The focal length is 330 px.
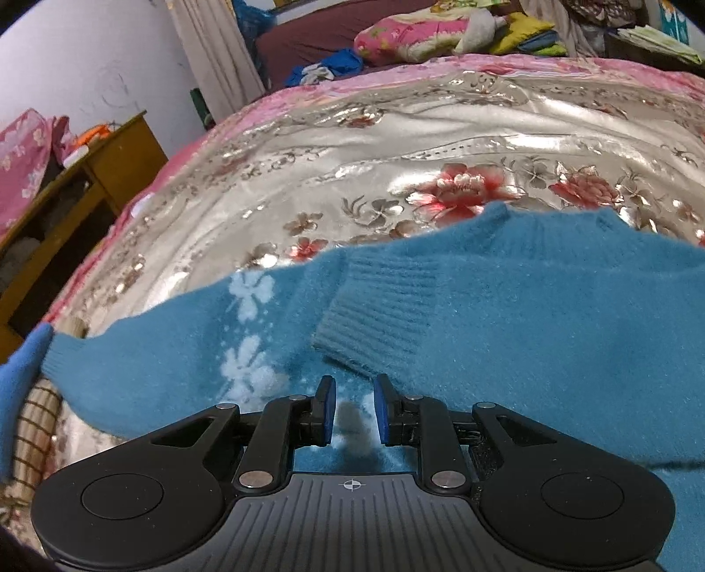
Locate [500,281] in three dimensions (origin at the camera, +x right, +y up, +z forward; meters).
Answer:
(0.093, 0.014, 0.195)

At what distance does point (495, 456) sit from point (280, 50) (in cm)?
222.3

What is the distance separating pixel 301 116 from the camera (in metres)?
0.616

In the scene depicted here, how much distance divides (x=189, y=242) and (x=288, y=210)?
0.136m

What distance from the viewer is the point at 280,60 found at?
5.216ft

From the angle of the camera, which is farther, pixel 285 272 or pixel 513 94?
pixel 513 94

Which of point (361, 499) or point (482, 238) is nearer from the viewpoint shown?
point (361, 499)

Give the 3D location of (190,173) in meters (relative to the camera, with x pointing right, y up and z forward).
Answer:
(-0.375, 0.299, 0.647)

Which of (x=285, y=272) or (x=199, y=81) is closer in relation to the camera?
(x=285, y=272)

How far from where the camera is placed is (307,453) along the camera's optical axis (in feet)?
0.510

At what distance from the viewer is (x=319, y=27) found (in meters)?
1.381

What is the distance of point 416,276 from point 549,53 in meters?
1.538

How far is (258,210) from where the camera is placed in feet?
1.207

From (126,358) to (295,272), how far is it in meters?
0.176

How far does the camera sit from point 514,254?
20.5cm

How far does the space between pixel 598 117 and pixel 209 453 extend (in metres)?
0.545

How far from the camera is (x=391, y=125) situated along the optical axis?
434 millimetres

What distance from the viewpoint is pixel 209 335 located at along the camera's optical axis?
22.8 centimetres

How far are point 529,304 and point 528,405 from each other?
0.213ft

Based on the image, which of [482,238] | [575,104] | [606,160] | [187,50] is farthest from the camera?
[187,50]

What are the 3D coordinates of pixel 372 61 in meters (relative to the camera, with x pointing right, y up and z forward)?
(0.088, 1.143, 1.241)

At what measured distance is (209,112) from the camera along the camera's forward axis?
5.929ft

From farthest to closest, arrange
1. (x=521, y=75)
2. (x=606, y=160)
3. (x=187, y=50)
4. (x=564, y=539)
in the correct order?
(x=187, y=50) → (x=521, y=75) → (x=606, y=160) → (x=564, y=539)
